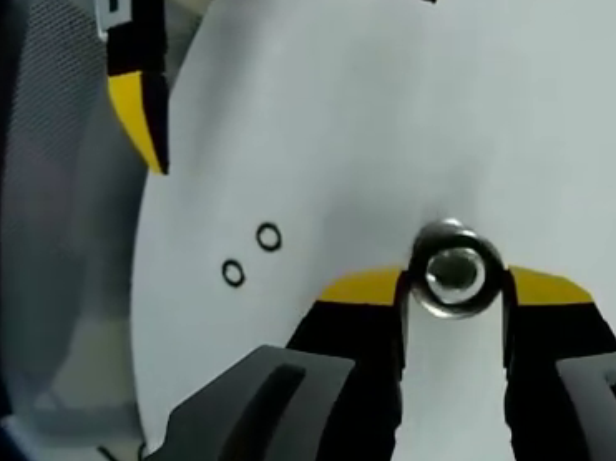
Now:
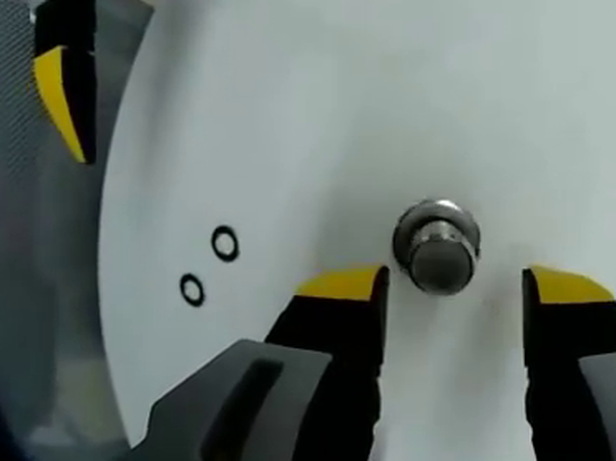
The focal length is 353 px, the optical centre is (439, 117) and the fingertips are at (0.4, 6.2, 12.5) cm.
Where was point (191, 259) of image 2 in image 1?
[235, 247]
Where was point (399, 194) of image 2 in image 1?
[417, 206]
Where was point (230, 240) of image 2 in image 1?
[273, 234]
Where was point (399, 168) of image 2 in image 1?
[420, 186]
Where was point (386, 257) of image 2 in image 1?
[404, 256]
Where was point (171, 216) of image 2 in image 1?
[217, 209]
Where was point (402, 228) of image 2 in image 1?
[424, 240]
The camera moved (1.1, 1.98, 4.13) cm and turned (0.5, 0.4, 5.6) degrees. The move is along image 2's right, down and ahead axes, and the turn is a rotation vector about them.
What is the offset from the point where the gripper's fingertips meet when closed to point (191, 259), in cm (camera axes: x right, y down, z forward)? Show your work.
Match in image 1: (235, 247)
Lens distortion: too large to triangulate
Estimated depth ≈ 14.4 cm
Right of the camera ≈ -13.4 cm
Down from the camera ≈ 7.7 cm
From the fingertips = (right, down, depth) - fingertips = (-13.4, 7.7, 14.4) - (0.4, 6.2, 12.5) = (-13.8, 1.5, 1.9) cm
Is that point where the fingertips would close? no
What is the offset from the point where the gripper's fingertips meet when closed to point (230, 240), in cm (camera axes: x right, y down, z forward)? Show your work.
Match in image 1: (273, 234)
Lens distortion: too large to triangulate
Estimated depth ≈ 14.8 cm
Right of the camera ≈ -10.6 cm
Down from the camera ≈ 6.2 cm
From the fingertips = (right, down, depth) - fingertips = (-10.6, 6.2, 14.8) - (0.4, 6.2, 12.5) = (-11.0, 0.0, 2.3) cm
Is that point where the fingertips would close? no
